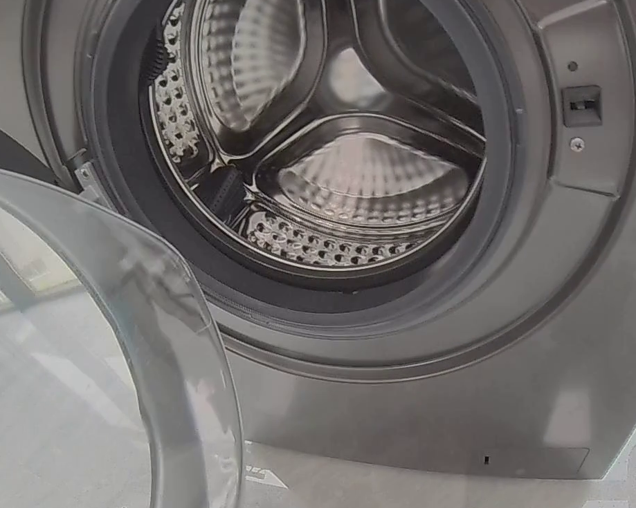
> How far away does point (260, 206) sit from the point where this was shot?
Relative to the camera, point (260, 206) sits at a depth of 0.593 m.
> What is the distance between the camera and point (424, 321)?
Point (424, 321) appears at a camera distance of 0.279 m.
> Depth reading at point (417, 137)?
The z-distance from the camera to point (417, 137) is 0.483 m.
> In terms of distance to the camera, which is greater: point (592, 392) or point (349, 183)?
From the camera's viewpoint, the farther of point (592, 392) and point (349, 183) is point (349, 183).
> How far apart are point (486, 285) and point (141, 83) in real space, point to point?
Measured in 3D, the distance from point (486, 285) to point (141, 83) is 0.308 m.
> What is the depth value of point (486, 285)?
Measured from the camera, point (486, 285) is 0.247 m away.
